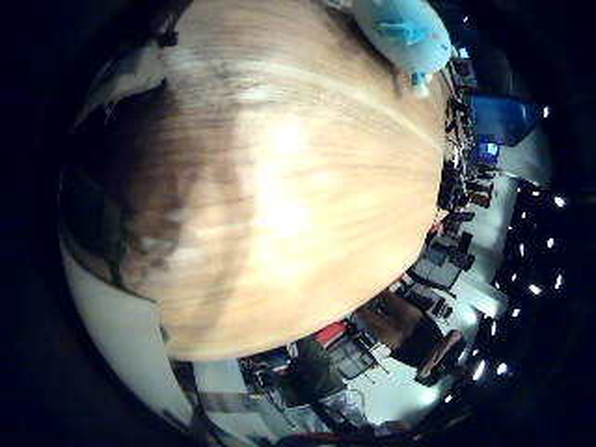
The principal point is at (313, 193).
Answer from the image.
- The spot at pixel (365, 231) vs the spot at pixel (362, 135), which is nearer the lens?
- the spot at pixel (362, 135)
- I want the one farther from the camera, the spot at pixel (311, 148) or the spot at pixel (330, 311).
- the spot at pixel (330, 311)
- Checking: how far is the spot at pixel (343, 207) from my camera right now? Use mm. No need to be exact.
- around 126 millimetres
